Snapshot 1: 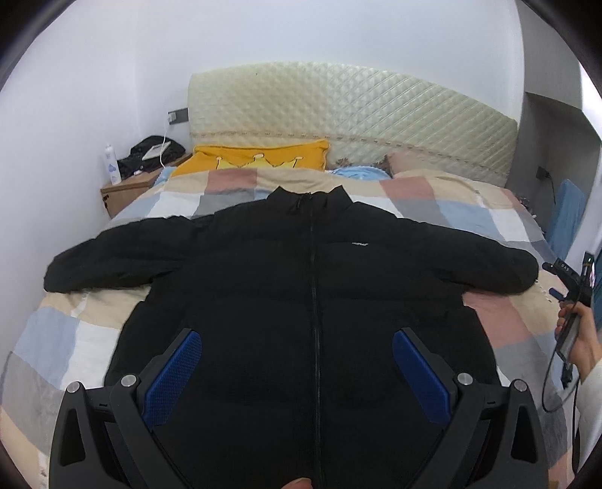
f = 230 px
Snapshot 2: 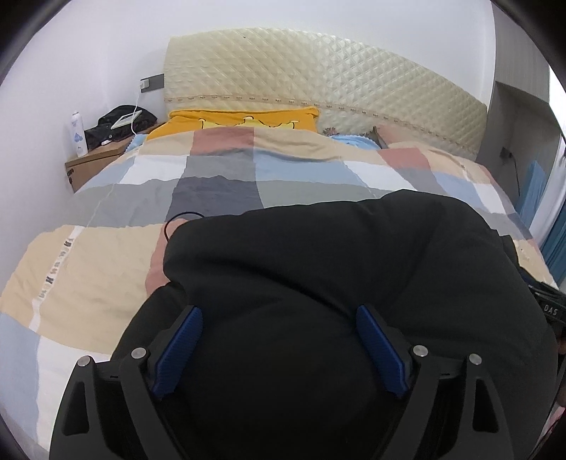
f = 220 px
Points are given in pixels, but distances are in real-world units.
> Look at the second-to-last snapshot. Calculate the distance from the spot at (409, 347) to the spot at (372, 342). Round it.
About 21 centimetres.
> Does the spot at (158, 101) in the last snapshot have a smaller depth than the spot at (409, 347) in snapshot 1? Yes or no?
No.
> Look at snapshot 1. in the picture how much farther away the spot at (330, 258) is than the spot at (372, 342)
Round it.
About 14 centimetres.
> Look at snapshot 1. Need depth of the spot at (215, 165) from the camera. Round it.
About 81 centimetres.
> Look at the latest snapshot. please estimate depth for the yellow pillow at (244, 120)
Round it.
About 67 centimetres.
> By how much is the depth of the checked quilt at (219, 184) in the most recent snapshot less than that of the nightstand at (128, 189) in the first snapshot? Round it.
44 centimetres.
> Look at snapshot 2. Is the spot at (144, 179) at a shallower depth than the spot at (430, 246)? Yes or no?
No.
